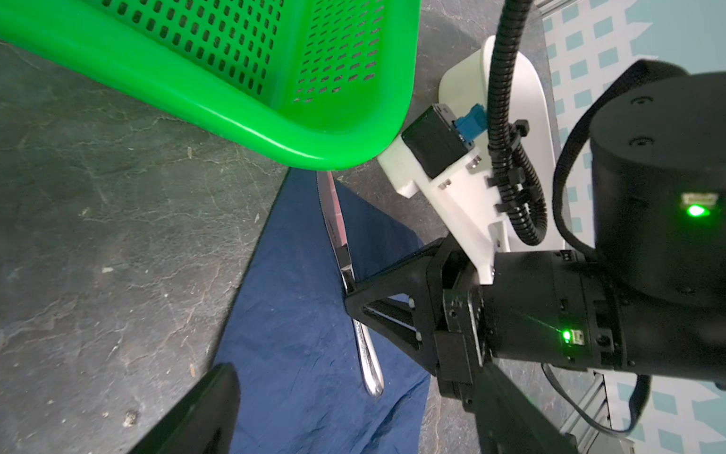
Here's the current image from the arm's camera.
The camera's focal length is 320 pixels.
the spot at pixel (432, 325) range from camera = 0.187 meters.
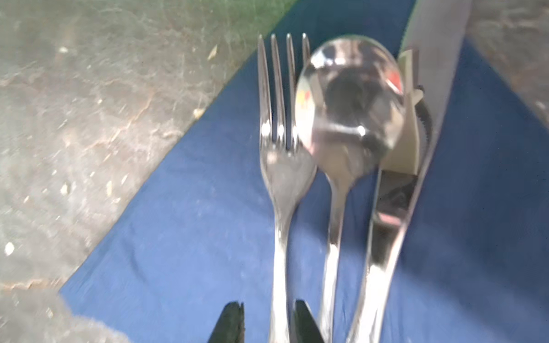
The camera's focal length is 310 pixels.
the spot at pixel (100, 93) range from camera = 0.142 meters.
